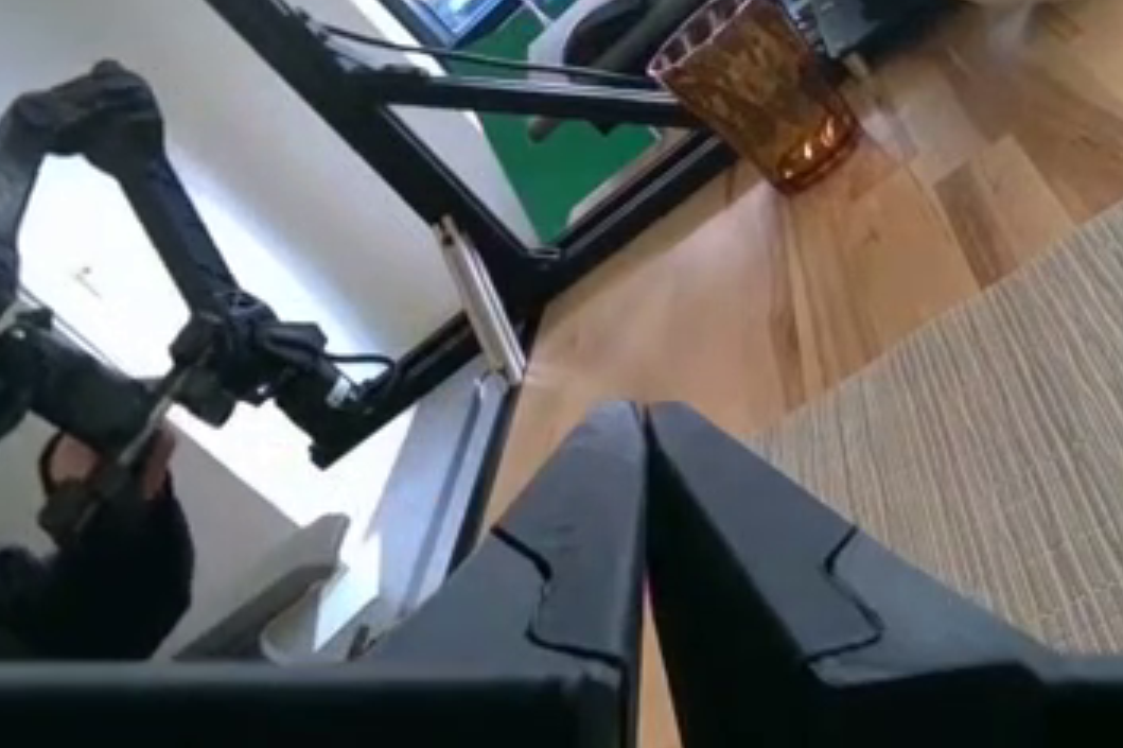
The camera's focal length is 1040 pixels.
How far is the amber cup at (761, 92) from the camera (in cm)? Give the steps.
Real size ≈ 7.4 cm
Edges: (721, 133), (811, 43)
Apparent size = √((811 − 721)² + (133 − 43)²) = 127 px
Distance = focal length × real size / apparent size = 1040 × 7.4 / 127 = 60.6 cm
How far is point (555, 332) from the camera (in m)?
0.772
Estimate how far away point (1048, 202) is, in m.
0.434
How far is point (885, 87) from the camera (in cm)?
65.7
